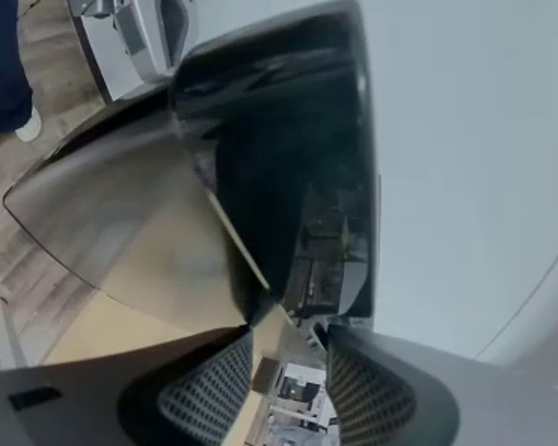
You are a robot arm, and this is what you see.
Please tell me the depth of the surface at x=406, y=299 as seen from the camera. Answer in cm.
118.8 centimeters.
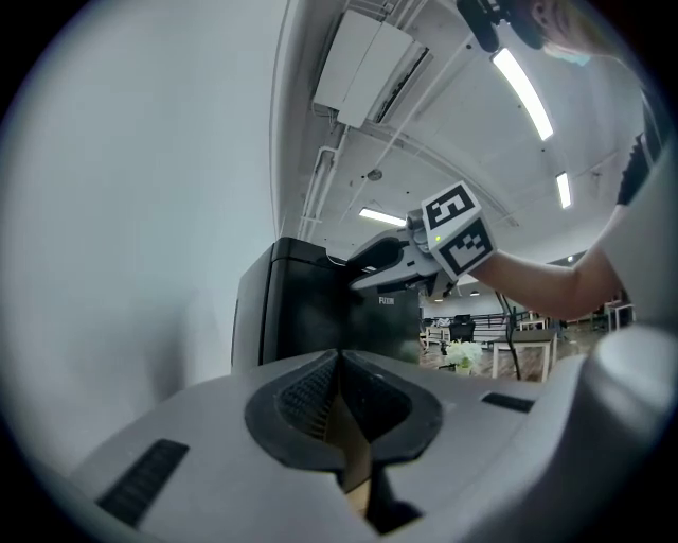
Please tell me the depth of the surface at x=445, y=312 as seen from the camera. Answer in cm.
510.4 centimeters.
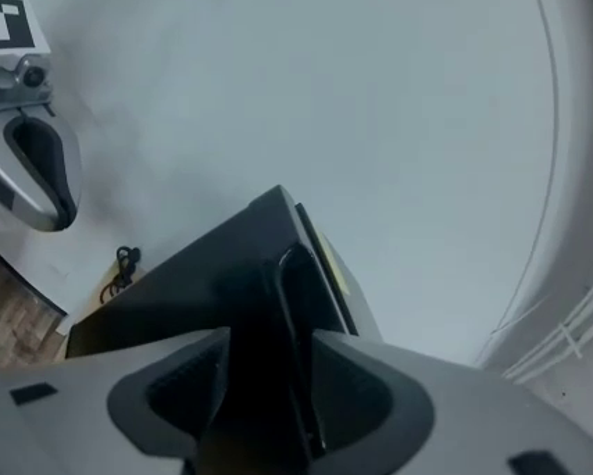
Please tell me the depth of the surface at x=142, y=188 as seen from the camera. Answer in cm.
40.0 centimeters.
